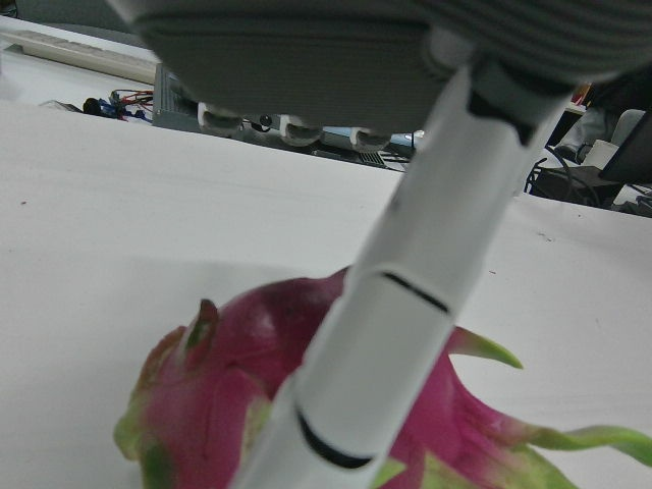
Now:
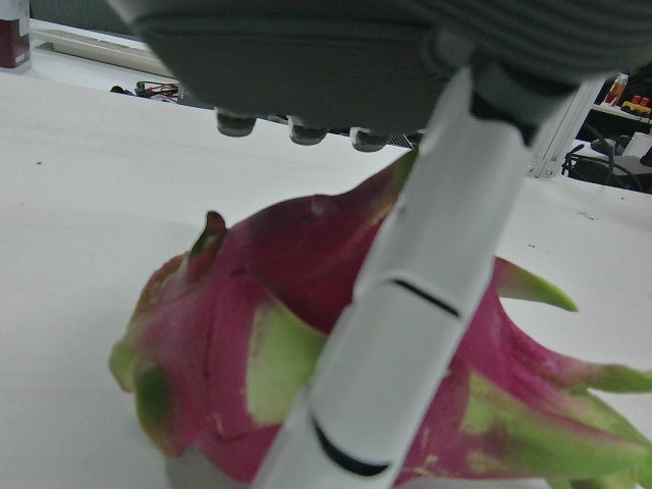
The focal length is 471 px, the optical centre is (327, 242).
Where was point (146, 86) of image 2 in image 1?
[121, 95]
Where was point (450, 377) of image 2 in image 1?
[409, 456]
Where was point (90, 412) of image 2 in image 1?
[91, 468]
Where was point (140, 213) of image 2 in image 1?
[125, 255]
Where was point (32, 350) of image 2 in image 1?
[34, 408]
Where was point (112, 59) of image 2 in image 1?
[85, 64]
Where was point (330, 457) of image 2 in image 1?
moved
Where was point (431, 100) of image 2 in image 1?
on the gripper
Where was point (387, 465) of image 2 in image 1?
on the gripper
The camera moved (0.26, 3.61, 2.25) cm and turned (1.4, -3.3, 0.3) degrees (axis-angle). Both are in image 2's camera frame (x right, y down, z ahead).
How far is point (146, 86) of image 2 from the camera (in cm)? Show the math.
Same point in image 1: (121, 95)
Lens distortion: small
Without the rotation = (121, 95) rotated by (-1.4, 3.3, -0.3) degrees = (153, 112)
Disparity in y = 112 − 86 = 26 px
Pixels from centre = 112 − 242 = -130 px
Depth = (focal length × move down − pixels from centre × move ahead) ÷ disparity = (471 × 3.61 − (-130) × 2.25) ÷ 26 = (1700.31 − (-292.5)) ÷ 26 = 1992.81 ÷ 26 = 76.6 cm
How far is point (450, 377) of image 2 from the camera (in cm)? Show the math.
Same point in image 1: (409, 456)
Lens distortion: small
Without the rotation = (409, 456) rotated by (-1.4, 3.3, -0.3) degrees = (440, 472)
Disparity in y = 472 − 377 = 95 px
Pixels from centre = 472 − 242 = 230 px
Depth = (focal length × move down − pixels from centre × move ahead) ÷ disparity = (471 × 3.61 − 230 × 2.25) ÷ 95 = (1700.31 − 517.5) ÷ 95 = 1182.81 ÷ 95 = 12.5 cm
